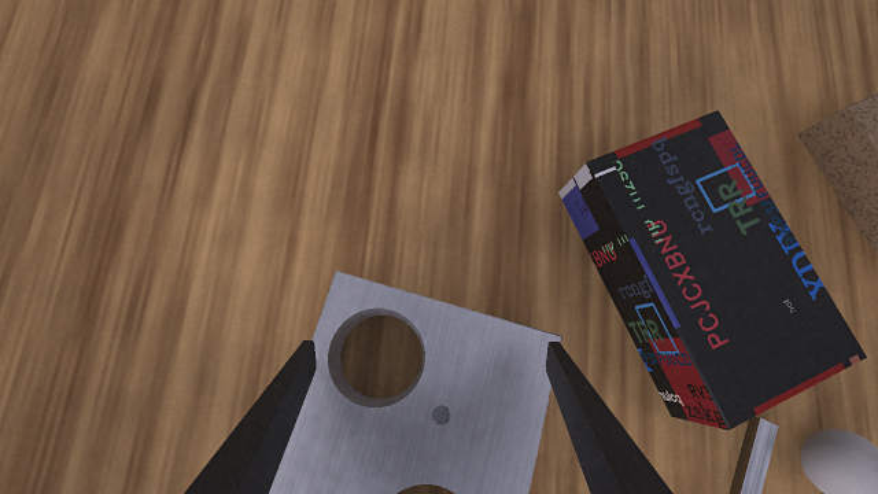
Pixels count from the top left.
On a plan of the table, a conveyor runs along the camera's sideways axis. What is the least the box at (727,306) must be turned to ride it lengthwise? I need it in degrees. 67
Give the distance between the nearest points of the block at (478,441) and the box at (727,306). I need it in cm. 3.9
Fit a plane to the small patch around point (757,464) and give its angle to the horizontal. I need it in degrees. 0
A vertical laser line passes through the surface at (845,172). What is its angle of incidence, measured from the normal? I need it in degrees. 90
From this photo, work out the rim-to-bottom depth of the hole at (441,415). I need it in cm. 0.5
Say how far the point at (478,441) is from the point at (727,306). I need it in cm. 10.6
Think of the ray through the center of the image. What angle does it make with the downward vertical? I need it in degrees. 14
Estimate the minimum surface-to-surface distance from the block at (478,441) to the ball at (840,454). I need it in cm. 11.4
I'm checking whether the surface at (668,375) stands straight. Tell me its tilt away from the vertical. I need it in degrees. 0
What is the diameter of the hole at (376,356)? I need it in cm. 3.5
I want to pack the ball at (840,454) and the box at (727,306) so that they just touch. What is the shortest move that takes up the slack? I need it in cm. 2.7
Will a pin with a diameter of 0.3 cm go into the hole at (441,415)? yes
